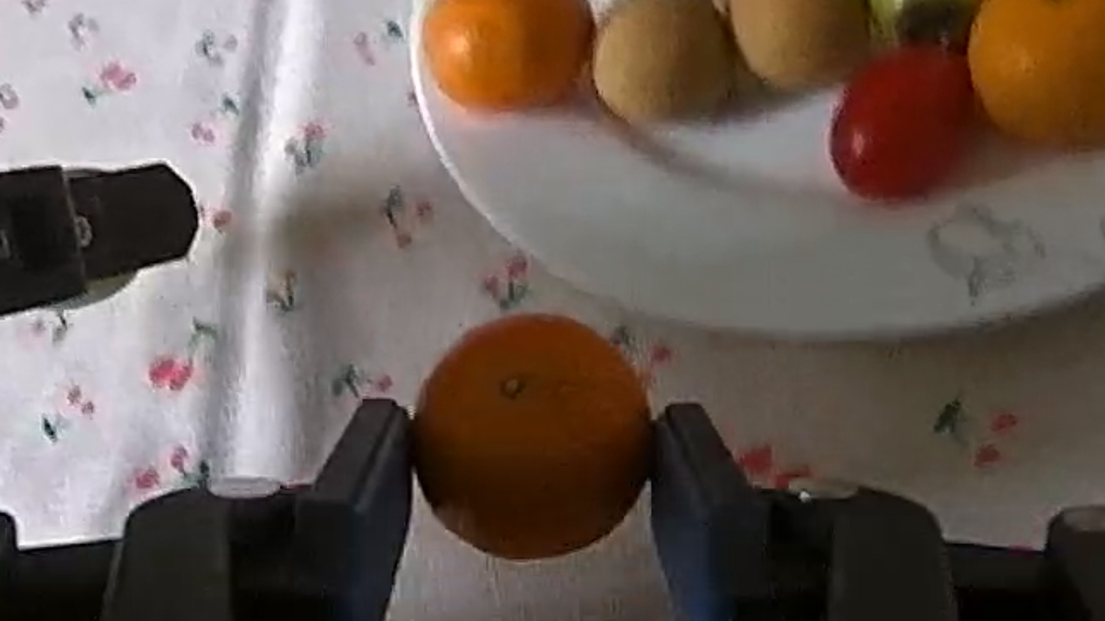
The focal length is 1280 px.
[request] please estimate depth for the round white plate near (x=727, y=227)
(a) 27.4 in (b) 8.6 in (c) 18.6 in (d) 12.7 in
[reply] b
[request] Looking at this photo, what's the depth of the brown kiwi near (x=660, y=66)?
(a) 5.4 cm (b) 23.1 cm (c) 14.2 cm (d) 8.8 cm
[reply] b
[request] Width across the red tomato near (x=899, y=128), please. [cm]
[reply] 2.4 cm
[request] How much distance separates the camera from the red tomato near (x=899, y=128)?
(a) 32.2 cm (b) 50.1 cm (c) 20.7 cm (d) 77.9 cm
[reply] c
